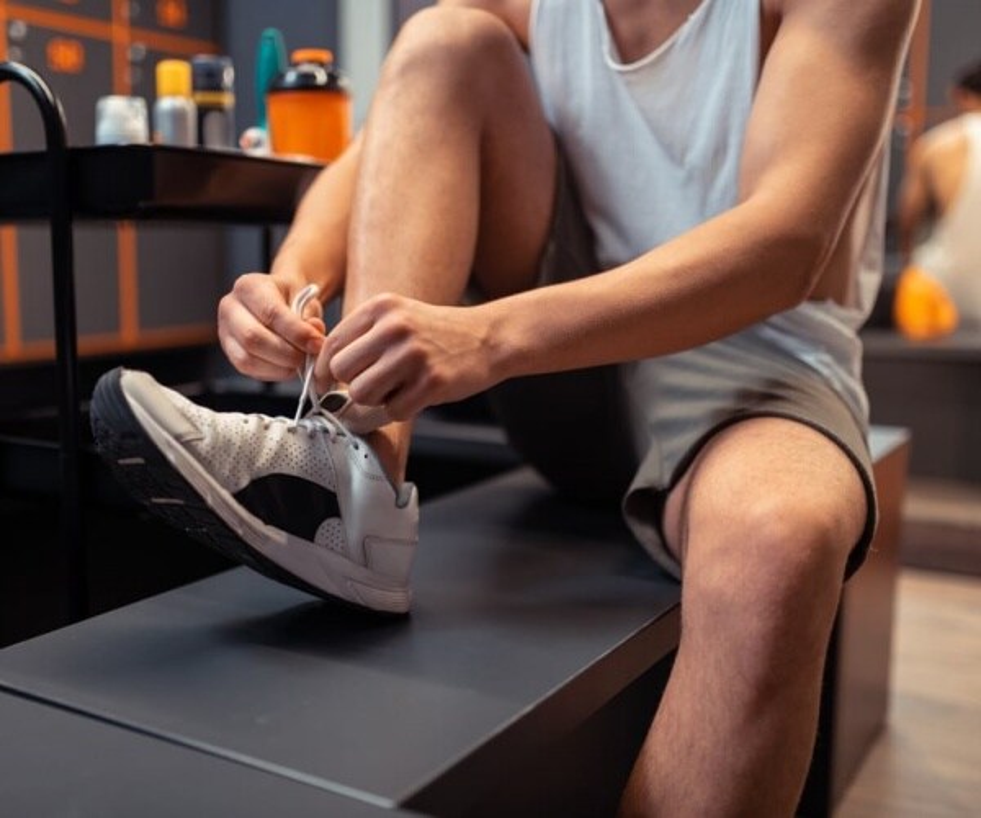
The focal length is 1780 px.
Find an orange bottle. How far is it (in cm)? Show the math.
Position in the image: (309, 108)
Endpoints: (309, 156), (311, 49)
Apparent size = sqrt((311 - 309)^2 + (156 - 49)^2) = 107 px
Real size: about 14.8 cm
Distance from the camera = focal length * real size / apparent size = 1780 * 14.8 / 107 = 246.2 cm
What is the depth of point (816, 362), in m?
1.937
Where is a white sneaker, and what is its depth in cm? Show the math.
Position in the image: (265, 489)
Endpoints: (92, 404), (409, 561)
Apparent size = sqrt((409 - 92)^2 + (561 - 404)^2) = 354 px
Real size: about 33.6 cm
Distance from the camera = focal length * real size / apparent size = 1780 * 33.6 / 354 = 168.9 cm
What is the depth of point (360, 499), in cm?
172.4
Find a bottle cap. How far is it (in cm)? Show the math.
Position in the image: (311, 72)
Endpoints: (273, 80), (340, 72)
Apparent size = sqrt((340 - 273)^2 + (80 - 72)^2) = 67 px
Real size: about 9.5 cm
Distance from the camera = focal length * real size / apparent size = 1780 * 9.5 / 67 = 252.4 cm
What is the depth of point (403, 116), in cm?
189.4
